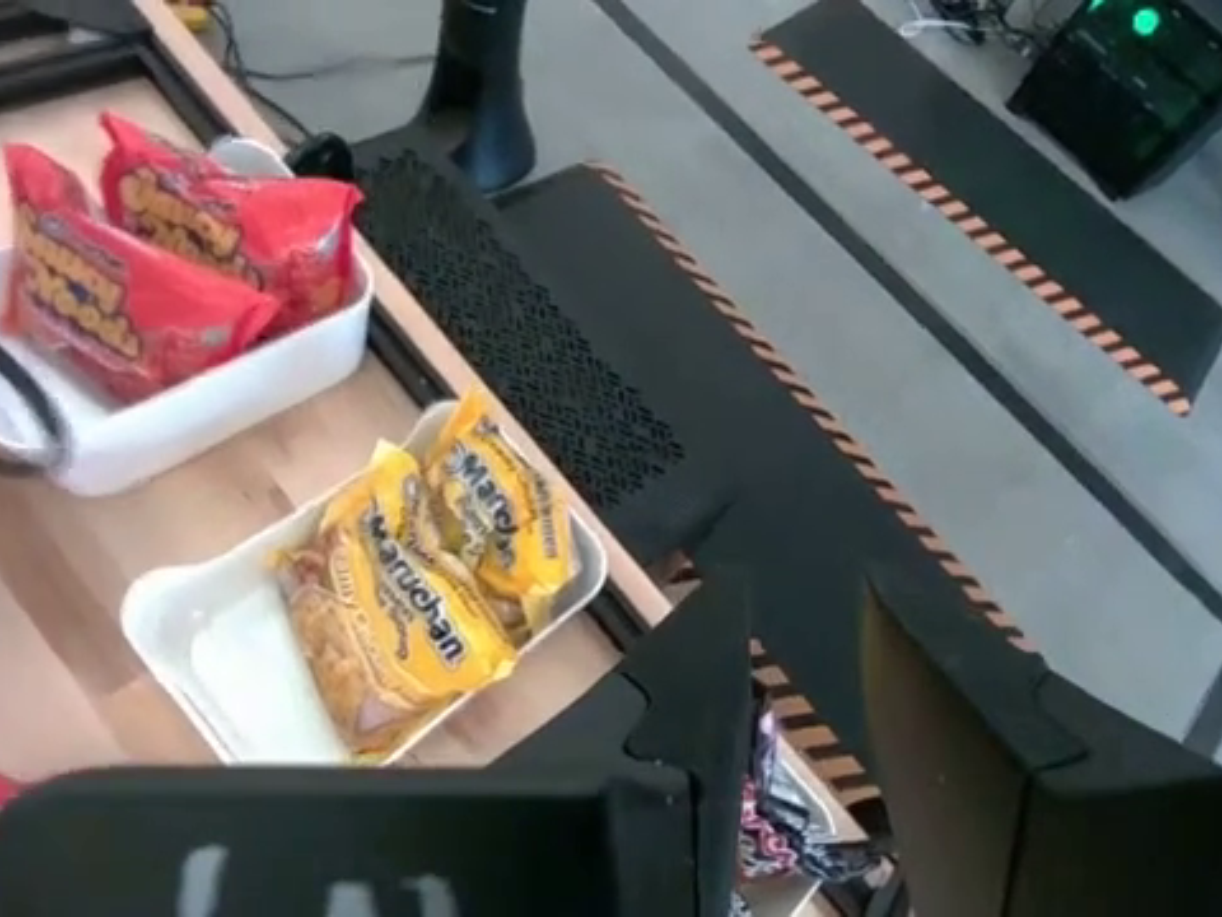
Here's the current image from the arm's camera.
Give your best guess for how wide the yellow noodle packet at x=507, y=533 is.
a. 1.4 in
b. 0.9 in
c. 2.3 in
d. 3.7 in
c. 2.3 in
